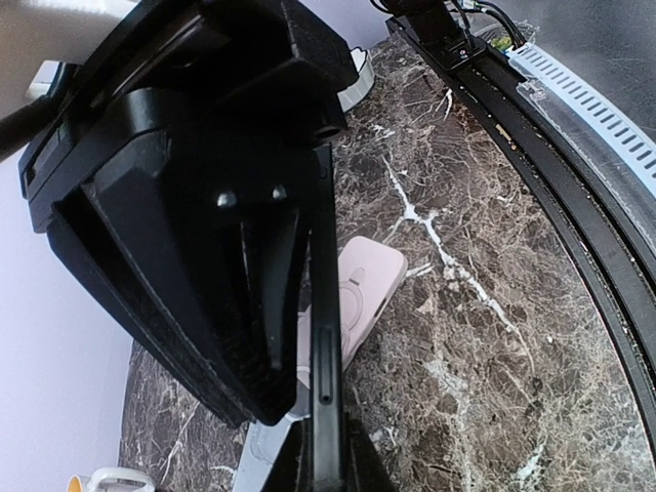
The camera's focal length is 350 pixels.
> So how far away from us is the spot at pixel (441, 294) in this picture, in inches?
11.0 in
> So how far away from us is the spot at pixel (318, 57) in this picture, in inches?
2.9 in
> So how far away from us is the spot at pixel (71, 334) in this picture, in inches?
21.7 in
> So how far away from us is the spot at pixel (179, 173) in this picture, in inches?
2.5 in
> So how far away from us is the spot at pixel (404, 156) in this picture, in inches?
15.3 in
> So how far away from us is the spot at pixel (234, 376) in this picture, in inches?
3.1 in
